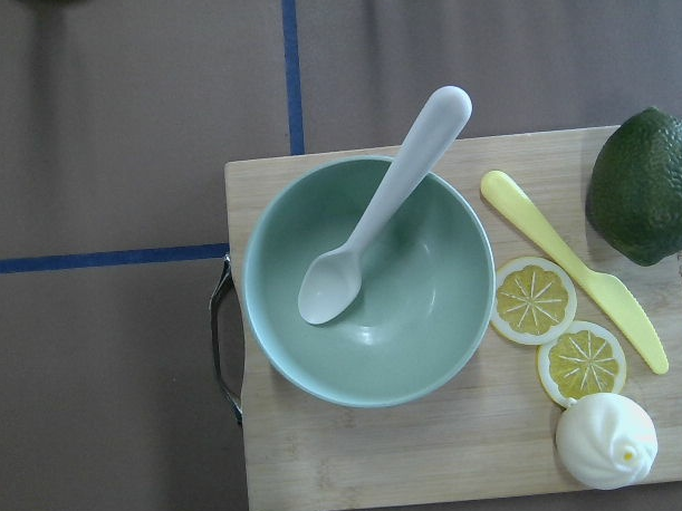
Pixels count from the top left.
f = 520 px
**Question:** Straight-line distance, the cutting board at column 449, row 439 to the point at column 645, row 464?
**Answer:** Around 0.11 m.

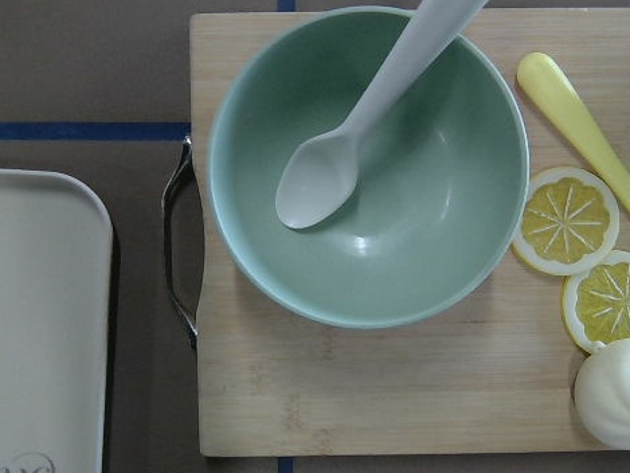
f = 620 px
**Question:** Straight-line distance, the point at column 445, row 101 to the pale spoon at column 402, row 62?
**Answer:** Around 0.04 m.

